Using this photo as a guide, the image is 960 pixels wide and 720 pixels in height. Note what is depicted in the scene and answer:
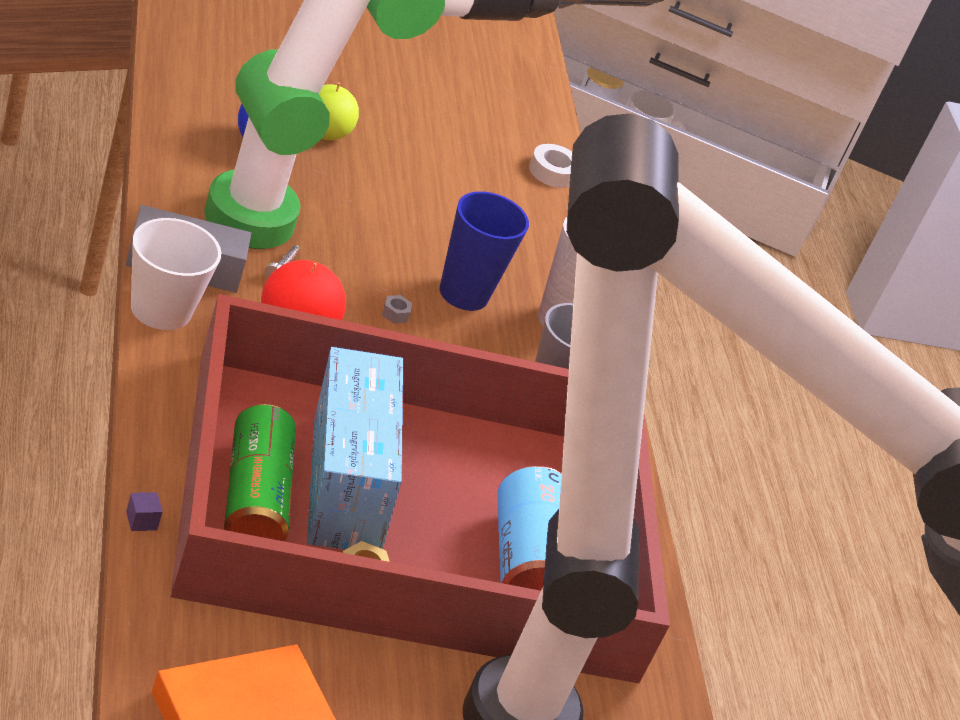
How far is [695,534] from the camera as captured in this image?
3.167m

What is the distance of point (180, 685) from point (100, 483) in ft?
4.483

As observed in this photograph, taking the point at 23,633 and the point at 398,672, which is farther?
the point at 23,633

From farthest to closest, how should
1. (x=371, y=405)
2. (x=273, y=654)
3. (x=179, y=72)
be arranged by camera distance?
(x=179, y=72)
(x=371, y=405)
(x=273, y=654)

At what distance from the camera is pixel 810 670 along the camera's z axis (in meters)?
3.016

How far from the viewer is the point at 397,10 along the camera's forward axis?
1.887 meters

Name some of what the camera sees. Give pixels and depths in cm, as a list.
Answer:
- can (261, 473): 170.3 cm
- nut (396, 309): 198.7 cm

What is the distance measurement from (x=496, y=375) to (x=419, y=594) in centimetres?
29.7

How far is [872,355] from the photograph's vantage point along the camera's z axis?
134.3cm

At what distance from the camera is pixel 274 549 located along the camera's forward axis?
1615 mm

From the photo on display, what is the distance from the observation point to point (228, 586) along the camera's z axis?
5.382 ft

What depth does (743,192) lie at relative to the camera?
3767 mm

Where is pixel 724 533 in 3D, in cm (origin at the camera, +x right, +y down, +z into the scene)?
(38.0, 27.0, 318.8)

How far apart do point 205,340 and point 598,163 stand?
0.665 meters

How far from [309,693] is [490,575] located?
0.245m

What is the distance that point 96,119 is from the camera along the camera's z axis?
3514mm

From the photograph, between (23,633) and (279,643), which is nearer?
(279,643)

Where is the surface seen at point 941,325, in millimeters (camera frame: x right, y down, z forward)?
(835, -62, 3707)
